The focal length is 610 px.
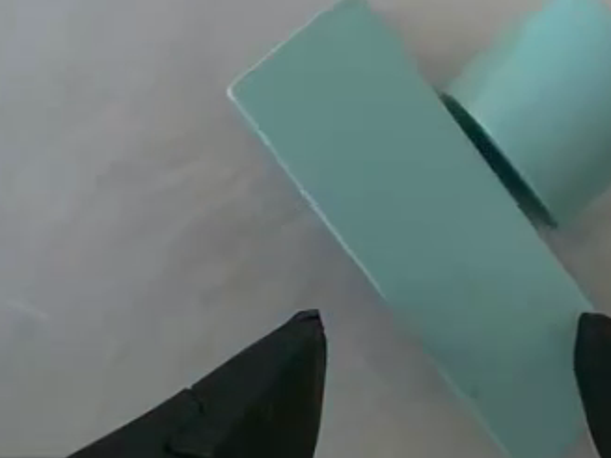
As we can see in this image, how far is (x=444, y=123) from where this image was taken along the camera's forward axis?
3.94 inches

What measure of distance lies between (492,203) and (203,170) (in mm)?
57

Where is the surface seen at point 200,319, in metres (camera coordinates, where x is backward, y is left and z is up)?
(-0.127, 0.021, -0.018)

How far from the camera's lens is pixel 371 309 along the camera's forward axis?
122mm

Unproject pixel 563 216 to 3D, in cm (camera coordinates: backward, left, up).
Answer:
(-10.3, -4.7, 0.2)

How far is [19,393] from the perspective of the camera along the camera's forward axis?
0.136 meters

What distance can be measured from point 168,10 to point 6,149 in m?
0.043

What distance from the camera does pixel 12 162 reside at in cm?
13.0

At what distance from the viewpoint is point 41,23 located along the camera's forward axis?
125 millimetres

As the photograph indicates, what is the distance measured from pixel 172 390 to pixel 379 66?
78 mm

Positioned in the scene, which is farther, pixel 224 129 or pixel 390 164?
pixel 224 129

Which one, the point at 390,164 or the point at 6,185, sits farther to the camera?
the point at 6,185

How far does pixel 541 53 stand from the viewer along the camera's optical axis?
0.099 metres

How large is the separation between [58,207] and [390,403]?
0.078 meters

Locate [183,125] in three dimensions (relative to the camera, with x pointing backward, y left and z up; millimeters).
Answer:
(-123, 23, 20)

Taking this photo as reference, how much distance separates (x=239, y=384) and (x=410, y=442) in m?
0.061

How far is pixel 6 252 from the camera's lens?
0.132 m

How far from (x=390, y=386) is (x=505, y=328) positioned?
1.22 inches

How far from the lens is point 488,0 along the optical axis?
0.111 metres

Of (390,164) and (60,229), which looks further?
(60,229)

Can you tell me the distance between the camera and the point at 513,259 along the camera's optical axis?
101 millimetres
